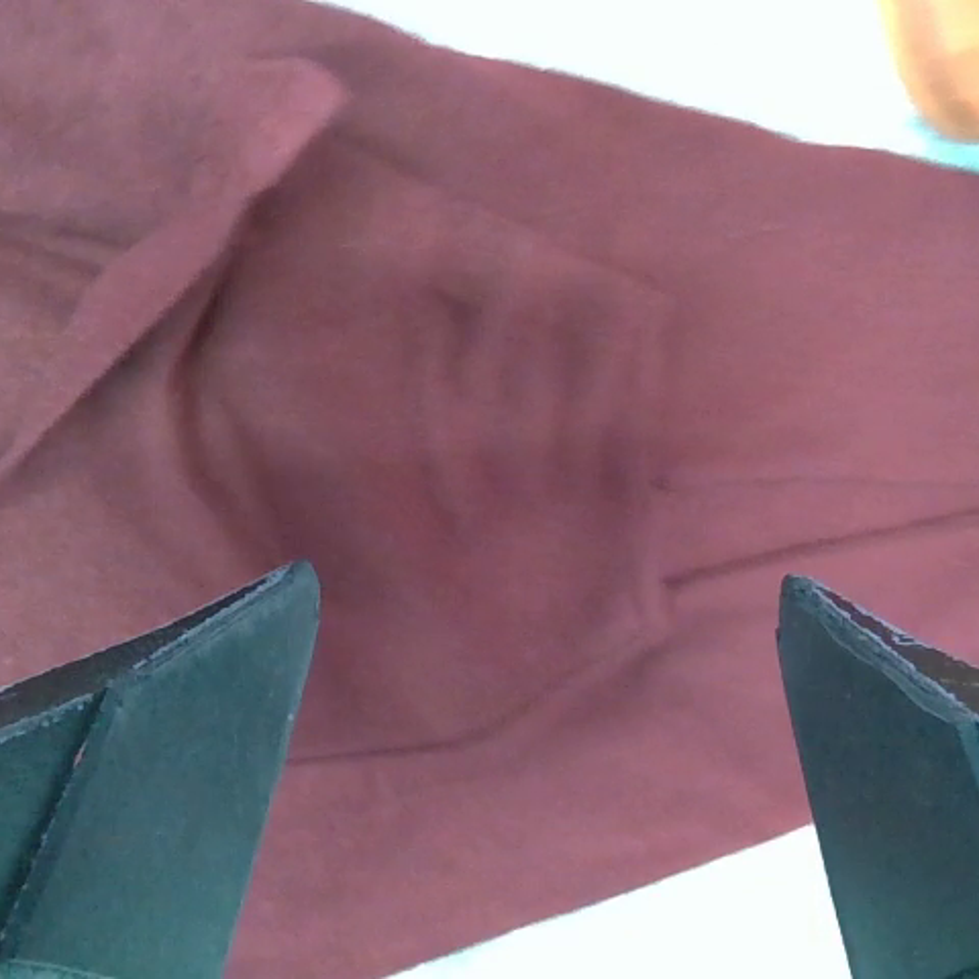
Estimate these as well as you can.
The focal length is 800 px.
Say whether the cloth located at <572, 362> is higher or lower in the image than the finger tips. higher
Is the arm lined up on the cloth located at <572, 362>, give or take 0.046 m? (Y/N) Y
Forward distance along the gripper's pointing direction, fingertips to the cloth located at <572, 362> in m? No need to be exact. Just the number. 0.10
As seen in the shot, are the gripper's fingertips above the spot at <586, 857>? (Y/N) Y
